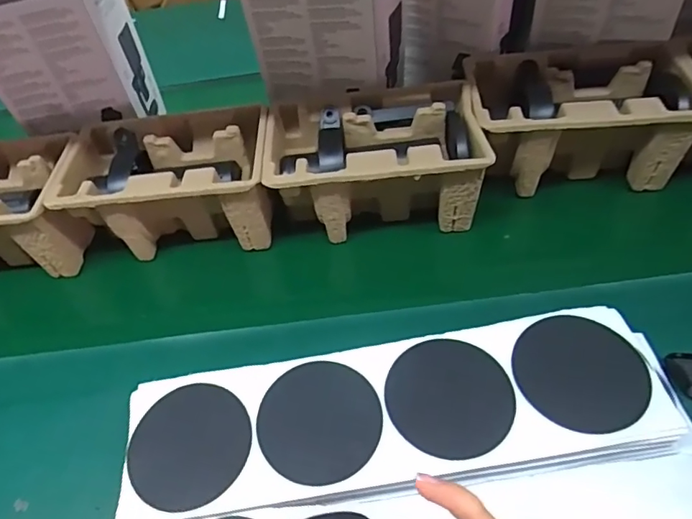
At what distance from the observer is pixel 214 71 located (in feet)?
3.345

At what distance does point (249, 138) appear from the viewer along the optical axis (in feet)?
1.865

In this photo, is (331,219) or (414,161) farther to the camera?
(331,219)

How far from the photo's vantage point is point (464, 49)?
0.639 m

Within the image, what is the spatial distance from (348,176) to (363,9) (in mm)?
198

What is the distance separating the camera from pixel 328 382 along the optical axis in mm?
402

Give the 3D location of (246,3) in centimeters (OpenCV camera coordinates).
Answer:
(-11.3, -29.0, 56.3)

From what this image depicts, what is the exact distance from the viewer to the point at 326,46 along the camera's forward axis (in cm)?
57.8

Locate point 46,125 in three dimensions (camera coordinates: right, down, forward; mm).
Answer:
(-394, -176, 644)

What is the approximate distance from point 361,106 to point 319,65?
8.5 centimetres

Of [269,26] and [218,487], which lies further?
[269,26]

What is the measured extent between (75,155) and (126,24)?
8.44 inches

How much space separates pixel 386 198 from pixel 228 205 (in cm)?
17.4

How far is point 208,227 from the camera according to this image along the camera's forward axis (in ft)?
1.881

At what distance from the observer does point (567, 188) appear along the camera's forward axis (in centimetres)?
60.9

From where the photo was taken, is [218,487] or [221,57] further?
[221,57]

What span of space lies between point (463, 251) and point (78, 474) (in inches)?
17.33

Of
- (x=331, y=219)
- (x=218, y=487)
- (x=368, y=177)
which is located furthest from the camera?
(x=331, y=219)

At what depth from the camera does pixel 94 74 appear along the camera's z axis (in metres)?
0.602

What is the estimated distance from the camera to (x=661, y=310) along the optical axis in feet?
1.492

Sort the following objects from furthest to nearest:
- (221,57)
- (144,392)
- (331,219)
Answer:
(221,57) > (331,219) > (144,392)

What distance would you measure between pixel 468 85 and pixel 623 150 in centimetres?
19.3

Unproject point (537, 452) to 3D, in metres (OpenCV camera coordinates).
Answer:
(0.133, 0.134, 0.354)
